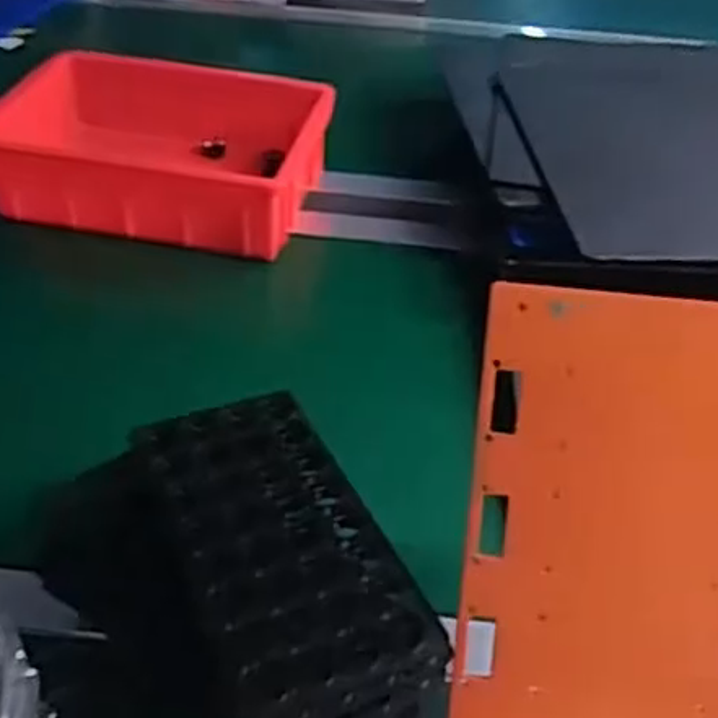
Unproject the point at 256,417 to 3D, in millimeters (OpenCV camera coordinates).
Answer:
(-64, 36, 590)

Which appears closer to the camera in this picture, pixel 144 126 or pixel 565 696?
pixel 565 696

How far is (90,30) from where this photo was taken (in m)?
1.22

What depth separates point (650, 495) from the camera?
0.45 metres

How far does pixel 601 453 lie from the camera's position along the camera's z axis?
1.479 feet

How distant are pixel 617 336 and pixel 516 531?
105 mm

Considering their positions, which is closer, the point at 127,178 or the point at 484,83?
the point at 127,178

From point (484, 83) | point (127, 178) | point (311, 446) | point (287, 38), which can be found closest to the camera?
point (311, 446)

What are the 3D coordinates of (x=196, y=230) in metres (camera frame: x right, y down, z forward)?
(-0.143, -0.113, 0.831)

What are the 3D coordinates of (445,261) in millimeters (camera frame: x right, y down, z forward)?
(79, -89, 863)

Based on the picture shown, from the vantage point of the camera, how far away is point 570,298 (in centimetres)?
44.5

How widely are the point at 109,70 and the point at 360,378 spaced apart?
39.4 cm

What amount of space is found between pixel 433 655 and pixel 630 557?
0.347 feet

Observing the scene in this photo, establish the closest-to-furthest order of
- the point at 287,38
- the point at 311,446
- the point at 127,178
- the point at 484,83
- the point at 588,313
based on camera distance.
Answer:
the point at 588,313 → the point at 311,446 → the point at 127,178 → the point at 484,83 → the point at 287,38

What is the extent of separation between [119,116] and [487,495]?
0.65 meters

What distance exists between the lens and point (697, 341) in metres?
0.45

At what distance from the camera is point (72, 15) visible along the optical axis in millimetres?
1209

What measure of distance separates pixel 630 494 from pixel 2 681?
1.025 ft

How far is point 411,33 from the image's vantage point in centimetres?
126.1

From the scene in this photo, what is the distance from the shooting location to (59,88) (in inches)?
36.07

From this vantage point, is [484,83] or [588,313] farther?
[484,83]

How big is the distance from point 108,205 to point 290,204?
0.16 meters

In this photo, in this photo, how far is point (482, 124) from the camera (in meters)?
0.86
